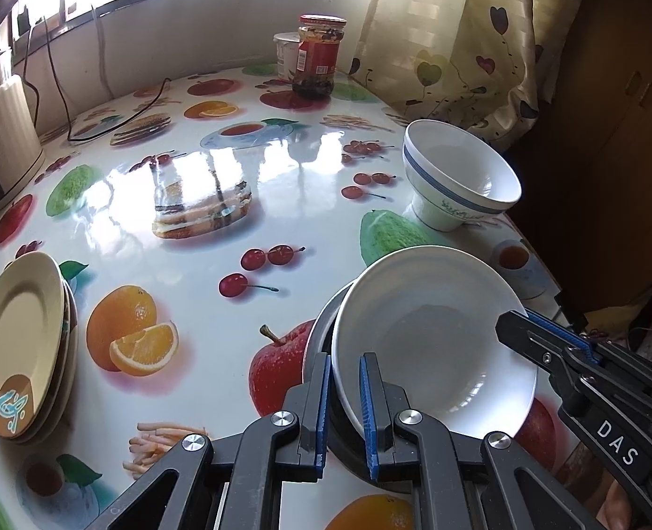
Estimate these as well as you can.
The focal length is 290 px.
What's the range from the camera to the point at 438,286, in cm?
About 14.7 centimetres.
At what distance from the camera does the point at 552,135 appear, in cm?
About 63.7 centimetres.
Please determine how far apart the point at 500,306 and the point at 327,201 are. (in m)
About 0.170 metres.
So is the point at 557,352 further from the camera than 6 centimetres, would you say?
Yes.
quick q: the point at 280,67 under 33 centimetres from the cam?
No.
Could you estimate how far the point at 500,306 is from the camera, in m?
About 0.138 metres.
